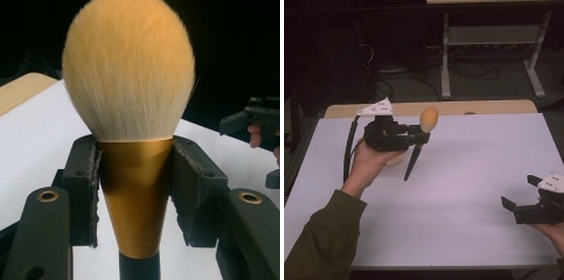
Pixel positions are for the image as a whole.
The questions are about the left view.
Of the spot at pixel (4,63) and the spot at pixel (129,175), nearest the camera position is the spot at pixel (129,175).
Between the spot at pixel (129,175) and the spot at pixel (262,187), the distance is 40.4 cm.
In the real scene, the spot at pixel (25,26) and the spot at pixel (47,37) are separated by 13.4 cm, point to point.
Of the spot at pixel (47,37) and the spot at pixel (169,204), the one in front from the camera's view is the spot at pixel (169,204).
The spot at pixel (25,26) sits 134.8 cm from the camera.
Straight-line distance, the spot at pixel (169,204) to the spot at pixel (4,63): 145.9 cm.
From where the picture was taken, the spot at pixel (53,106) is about 46.1 cm away.
